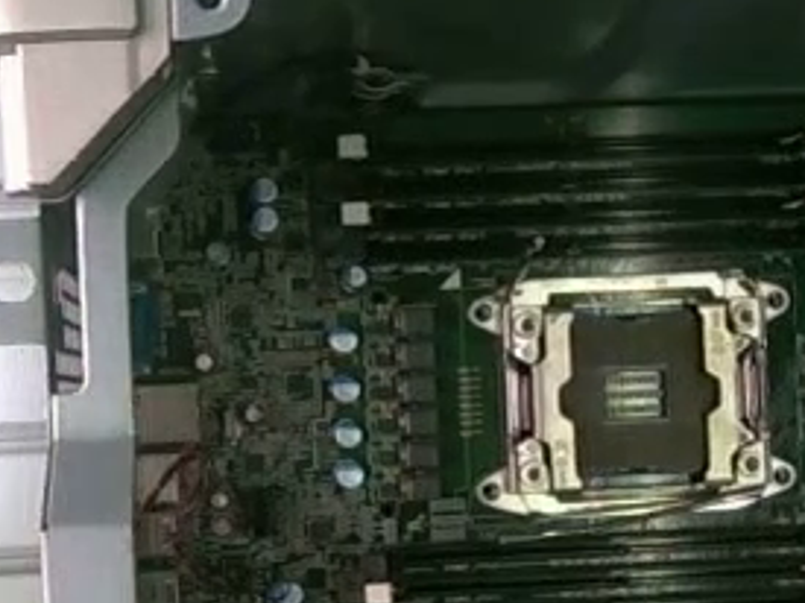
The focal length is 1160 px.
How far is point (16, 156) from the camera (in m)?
0.215
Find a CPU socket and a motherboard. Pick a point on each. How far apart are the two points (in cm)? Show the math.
CPU socket: at (630, 373), depth ~ 36.0 cm
Motherboard: at (598, 475), depth ~ 36.0 cm
Gap in the image plane ~ 3.4 cm
Depth gap = 36.0 - 36.0 = 0.0 cm
Straight-line distance = sqrt(gap in the image plane**2 + depth gap**2) = sqrt(3.4**2 + 0.0**2) = 3.4 cm
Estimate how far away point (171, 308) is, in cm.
35.7
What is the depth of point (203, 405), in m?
0.358
